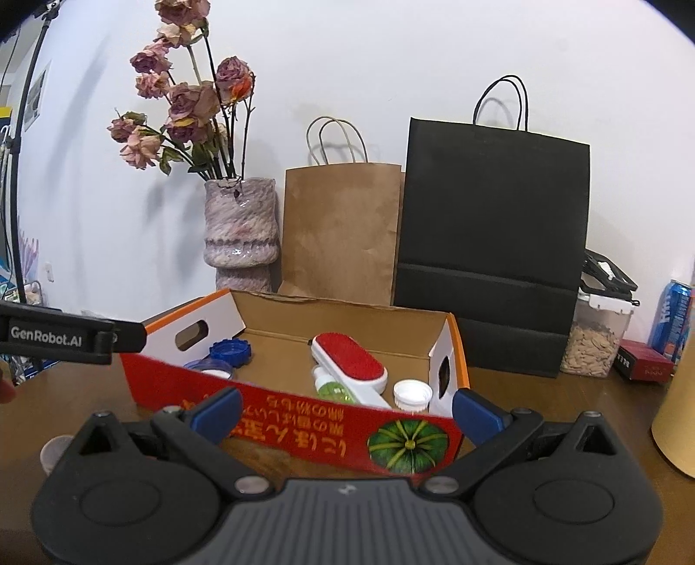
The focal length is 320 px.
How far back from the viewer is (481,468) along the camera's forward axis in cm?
6.1

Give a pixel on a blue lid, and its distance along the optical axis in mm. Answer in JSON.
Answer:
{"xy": [230, 350], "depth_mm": 384}

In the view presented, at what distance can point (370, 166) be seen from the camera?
0.44 meters

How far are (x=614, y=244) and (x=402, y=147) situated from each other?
1.311 ft

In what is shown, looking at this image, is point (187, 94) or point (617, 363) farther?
point (617, 363)

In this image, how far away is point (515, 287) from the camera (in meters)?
0.38

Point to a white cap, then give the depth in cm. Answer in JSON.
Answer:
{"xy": [413, 394], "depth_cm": 32.1}

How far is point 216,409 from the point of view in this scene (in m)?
0.10

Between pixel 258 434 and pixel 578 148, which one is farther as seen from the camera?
pixel 578 148

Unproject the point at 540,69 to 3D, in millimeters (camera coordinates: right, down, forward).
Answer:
(317, -403, 344)

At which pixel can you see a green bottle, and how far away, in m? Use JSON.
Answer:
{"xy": [332, 389], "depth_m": 0.300}

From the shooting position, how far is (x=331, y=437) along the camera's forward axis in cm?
22.9

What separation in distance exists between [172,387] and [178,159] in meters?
0.41

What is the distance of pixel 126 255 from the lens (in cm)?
76.2

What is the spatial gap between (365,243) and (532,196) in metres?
0.24

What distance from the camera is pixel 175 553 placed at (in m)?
0.03

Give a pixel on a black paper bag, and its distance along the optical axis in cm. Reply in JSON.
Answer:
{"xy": [491, 248], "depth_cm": 37.6}

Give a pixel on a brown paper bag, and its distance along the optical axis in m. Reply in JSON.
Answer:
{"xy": [341, 235], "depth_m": 0.476}

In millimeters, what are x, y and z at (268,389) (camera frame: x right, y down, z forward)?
(-58, 55, 225)

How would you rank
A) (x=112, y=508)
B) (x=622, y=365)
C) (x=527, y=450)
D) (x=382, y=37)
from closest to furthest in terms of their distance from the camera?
1. (x=112, y=508)
2. (x=527, y=450)
3. (x=622, y=365)
4. (x=382, y=37)

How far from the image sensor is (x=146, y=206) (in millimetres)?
684

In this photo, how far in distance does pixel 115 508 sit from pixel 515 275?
0.43 m

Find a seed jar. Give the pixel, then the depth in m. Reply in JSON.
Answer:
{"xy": [595, 335], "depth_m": 0.358}
